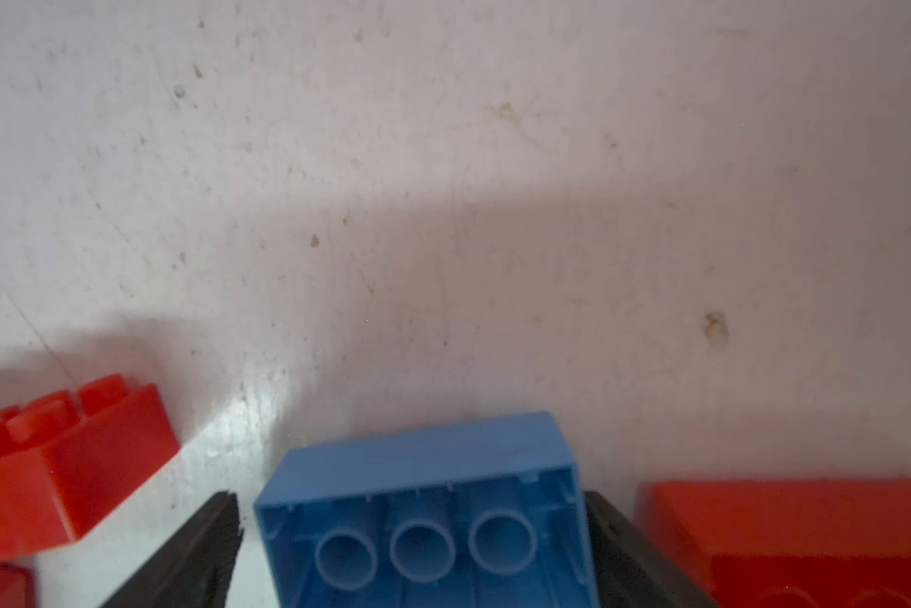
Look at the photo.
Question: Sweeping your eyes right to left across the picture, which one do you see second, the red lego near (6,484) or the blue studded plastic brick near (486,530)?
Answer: The red lego.

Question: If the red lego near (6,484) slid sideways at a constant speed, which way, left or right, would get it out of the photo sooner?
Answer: Left.

